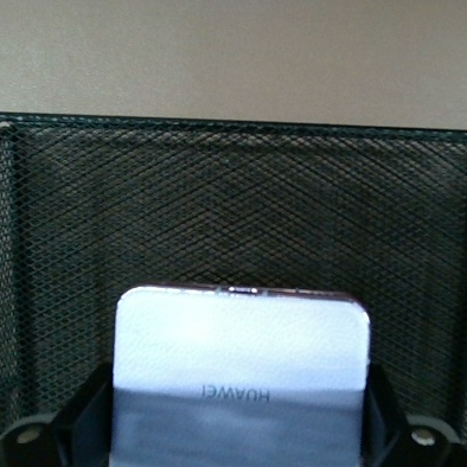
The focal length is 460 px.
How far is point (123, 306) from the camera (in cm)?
13.3
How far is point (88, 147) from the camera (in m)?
0.229
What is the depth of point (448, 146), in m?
0.235
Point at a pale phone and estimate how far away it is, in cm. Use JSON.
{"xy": [241, 381], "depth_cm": 13.2}
